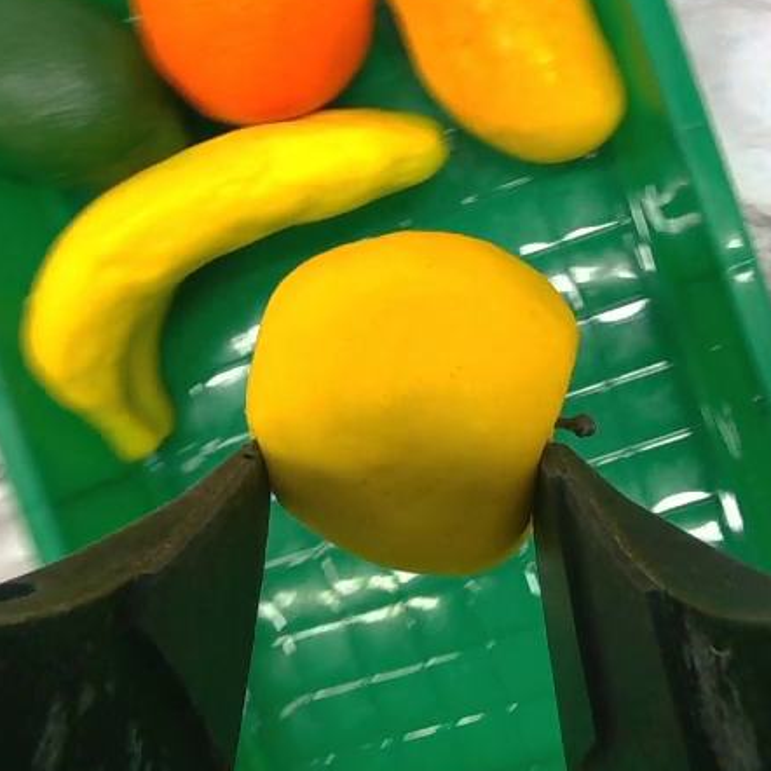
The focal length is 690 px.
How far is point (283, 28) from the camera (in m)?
0.202
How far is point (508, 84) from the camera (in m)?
0.214
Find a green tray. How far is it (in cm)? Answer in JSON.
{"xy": [398, 679], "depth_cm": 27.5}
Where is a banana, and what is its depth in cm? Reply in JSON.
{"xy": [248, 184], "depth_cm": 20.2}
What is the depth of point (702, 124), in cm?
19.6
